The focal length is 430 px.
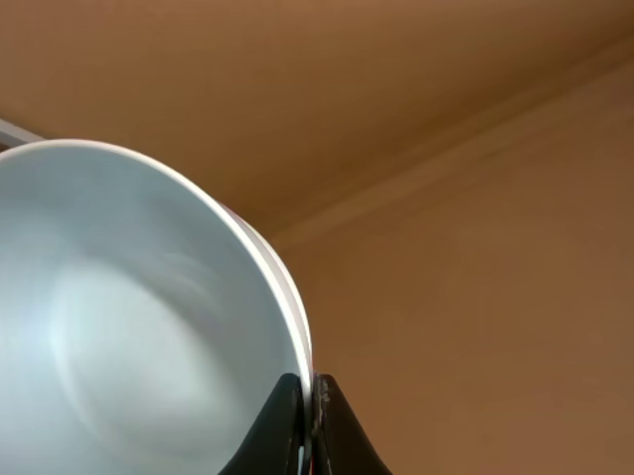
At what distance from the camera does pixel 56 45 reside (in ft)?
0.734

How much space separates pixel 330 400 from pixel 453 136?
48.3 cm

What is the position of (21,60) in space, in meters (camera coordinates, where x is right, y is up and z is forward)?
(-0.159, 0.096, 0.224)

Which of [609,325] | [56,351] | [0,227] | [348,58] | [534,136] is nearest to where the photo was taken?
[0,227]

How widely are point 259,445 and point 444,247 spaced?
0.468m

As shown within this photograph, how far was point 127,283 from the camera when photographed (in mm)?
138

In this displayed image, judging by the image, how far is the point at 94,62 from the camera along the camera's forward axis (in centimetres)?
24.2

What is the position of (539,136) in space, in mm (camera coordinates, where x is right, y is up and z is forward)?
(253, 115, 491)

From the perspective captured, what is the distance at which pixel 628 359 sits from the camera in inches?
16.63

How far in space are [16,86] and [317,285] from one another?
37.8 cm

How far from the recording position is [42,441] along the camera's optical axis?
13.0cm

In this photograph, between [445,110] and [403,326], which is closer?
[445,110]

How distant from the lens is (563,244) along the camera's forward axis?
463mm

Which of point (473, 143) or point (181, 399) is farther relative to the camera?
point (473, 143)

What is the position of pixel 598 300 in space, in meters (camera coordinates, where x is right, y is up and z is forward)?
(0.288, -0.064, 0.442)

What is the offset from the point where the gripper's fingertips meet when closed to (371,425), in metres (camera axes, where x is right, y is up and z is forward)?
(0.065, -0.178, 0.389)

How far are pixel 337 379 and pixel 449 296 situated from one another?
0.534ft

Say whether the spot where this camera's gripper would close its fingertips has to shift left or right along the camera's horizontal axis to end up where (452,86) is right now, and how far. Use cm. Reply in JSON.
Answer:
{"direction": "right", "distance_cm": 13.4}

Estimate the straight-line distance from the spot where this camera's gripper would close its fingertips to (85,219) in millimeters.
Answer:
83

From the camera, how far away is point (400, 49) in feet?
1.102

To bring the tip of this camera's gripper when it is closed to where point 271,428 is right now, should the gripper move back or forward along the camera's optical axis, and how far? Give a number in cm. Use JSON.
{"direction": "back", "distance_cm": 2.9}

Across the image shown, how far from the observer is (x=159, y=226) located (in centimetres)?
12.4

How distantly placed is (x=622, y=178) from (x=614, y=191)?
0.053ft

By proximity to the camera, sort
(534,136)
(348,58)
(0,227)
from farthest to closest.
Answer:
(534,136)
(348,58)
(0,227)

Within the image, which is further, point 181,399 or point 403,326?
point 403,326

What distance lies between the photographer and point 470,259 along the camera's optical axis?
49.0 cm

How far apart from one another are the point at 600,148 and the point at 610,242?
0.339ft
